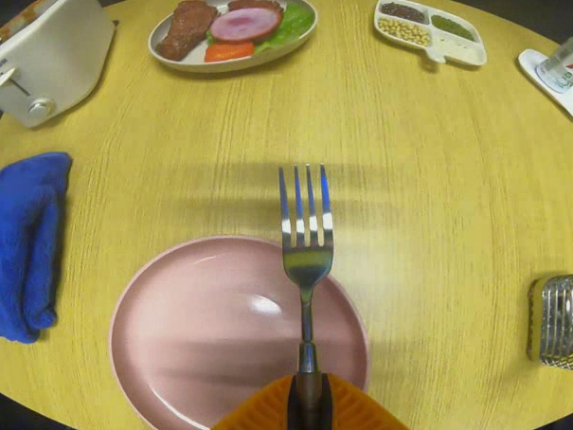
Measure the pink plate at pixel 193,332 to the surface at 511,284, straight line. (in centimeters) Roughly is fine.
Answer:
29 cm.
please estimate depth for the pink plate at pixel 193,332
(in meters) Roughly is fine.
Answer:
0.22 m.
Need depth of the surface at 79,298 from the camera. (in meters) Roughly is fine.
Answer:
0.23 m.
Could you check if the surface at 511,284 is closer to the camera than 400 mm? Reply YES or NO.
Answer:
YES.
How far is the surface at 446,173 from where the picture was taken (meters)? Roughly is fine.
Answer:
0.27 m.
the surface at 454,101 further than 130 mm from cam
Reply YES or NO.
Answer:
YES.
